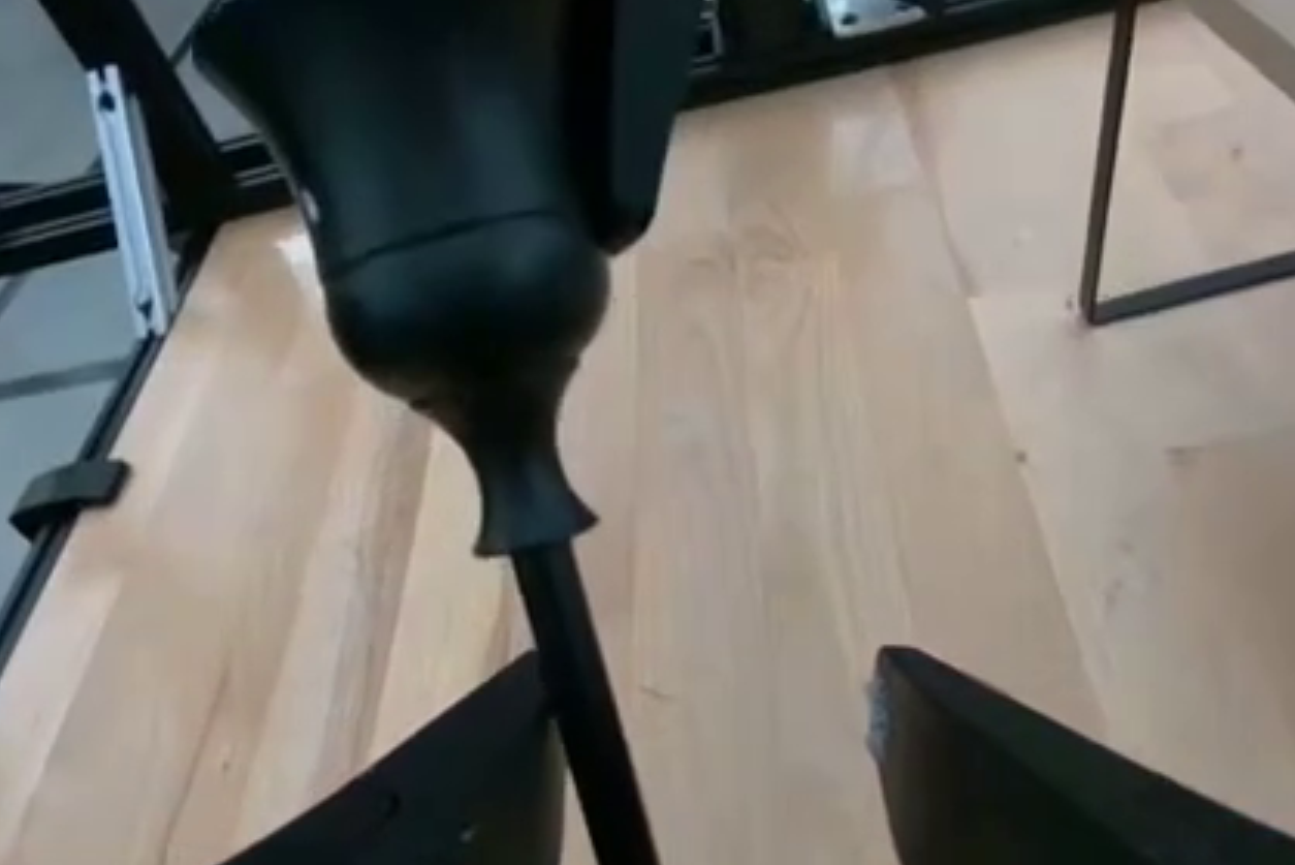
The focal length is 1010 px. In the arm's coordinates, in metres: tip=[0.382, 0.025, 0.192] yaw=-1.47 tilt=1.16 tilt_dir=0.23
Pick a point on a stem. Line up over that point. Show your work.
Stem: at (574, 696)
Going straight down, the gripper lands at: (718, 687)
Offset right in the image ≈ -0.010 m
Offset up in the image ≈ -0.012 m
Image right, in the arm's axes = (cos(yaw), sin(yaw)) = (cos(-1.47), sin(-1.47)) = (0.101, -0.995)
Image up, in the arm's axes = (-sin(yaw), cos(yaw)) = (0.995, 0.101)
Move = offset right · image right + offset up · image up = -0.010 · (0.101, -0.995) + (-0.012) · (0.995, 0.101) = (-0.013, 0.009) m
New position = tip + move = (0.382, 0.025) + (-0.013, 0.009) = (0.369, 0.034) m
Distance to move = √((-0.013)² + 0.009²) = 0.016 m
Lined up already (within 0.02 m)? 0.016 < 0.02, so yes
